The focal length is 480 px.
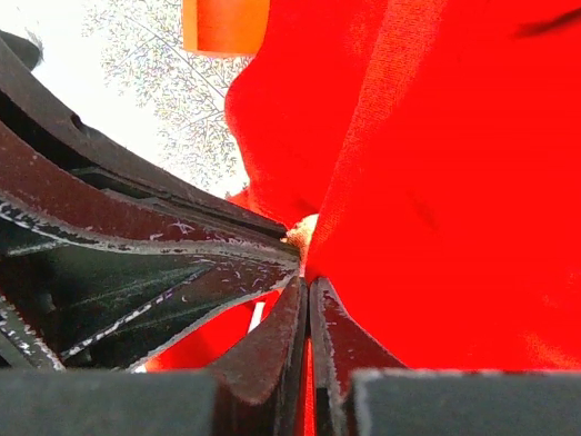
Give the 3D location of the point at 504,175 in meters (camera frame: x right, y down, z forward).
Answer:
(0.082, -0.016, 0.179)

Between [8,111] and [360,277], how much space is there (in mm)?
147

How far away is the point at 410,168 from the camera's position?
0.644 feet

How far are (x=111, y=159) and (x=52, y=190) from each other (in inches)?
1.17

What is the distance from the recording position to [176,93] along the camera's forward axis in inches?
10.06

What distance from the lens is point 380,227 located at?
0.674ft

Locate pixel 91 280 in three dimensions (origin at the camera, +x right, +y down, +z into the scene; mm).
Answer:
(-55, 17, 135)

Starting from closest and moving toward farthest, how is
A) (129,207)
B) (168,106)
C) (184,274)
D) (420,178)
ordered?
(129,207) < (184,274) < (420,178) < (168,106)

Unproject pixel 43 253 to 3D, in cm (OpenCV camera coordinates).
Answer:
(-6.1, 0.9, 12.2)

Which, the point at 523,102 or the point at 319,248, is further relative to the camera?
the point at 523,102

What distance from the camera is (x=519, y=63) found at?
17.1 cm

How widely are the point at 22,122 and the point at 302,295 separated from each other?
76mm

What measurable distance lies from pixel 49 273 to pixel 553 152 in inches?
6.64

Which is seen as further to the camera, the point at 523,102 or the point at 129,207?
the point at 523,102

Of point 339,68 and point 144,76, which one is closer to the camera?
point 339,68

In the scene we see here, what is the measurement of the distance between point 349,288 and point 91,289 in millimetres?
111

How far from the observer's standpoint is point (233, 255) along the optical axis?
0.480 ft

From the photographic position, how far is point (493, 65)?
0.575ft

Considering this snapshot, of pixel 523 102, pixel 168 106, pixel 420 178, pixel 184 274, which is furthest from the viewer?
pixel 168 106

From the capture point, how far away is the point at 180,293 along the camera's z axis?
0.502ft

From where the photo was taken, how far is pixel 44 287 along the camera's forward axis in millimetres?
129

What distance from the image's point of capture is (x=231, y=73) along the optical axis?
237 millimetres

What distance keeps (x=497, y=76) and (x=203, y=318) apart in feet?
0.45
